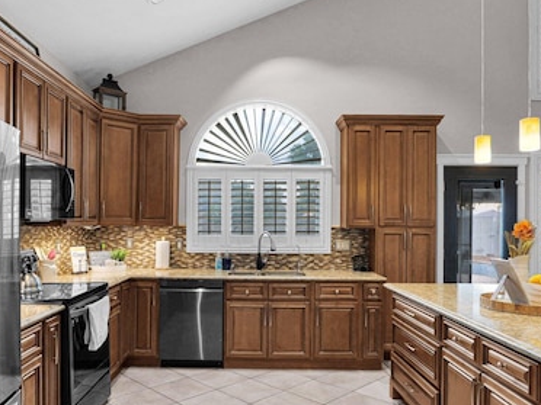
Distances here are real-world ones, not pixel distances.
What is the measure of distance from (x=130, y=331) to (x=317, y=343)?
1892 mm

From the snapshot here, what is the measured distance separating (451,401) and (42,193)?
10.0ft

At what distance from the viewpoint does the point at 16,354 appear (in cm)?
170

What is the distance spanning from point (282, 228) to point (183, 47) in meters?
2.40

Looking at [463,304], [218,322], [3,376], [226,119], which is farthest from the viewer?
[226,119]

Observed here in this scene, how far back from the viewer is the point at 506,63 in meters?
5.42

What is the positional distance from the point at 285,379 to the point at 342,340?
2.38 ft

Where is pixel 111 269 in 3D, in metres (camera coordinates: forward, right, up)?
(4.46, -1.70, -0.72)

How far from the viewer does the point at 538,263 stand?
5.26 metres

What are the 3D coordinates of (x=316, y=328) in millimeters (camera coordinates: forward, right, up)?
(4352, 450, -1284)

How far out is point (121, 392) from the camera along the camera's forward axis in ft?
11.6

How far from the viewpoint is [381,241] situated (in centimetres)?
477

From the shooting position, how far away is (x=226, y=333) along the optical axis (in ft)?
14.1

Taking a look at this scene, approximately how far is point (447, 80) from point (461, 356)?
3772 millimetres

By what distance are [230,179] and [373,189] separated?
1573mm

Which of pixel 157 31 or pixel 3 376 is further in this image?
pixel 157 31

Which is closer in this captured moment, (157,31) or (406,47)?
(157,31)

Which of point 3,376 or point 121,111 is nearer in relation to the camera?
point 3,376

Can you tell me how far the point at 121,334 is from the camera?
3979 millimetres

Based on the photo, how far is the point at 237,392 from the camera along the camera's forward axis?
365cm

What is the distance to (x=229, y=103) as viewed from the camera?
5.17m

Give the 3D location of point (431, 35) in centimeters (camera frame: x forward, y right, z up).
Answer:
(538, 184, 192)

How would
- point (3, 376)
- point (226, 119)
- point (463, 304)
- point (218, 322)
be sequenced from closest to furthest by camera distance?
point (3, 376) → point (463, 304) → point (218, 322) → point (226, 119)
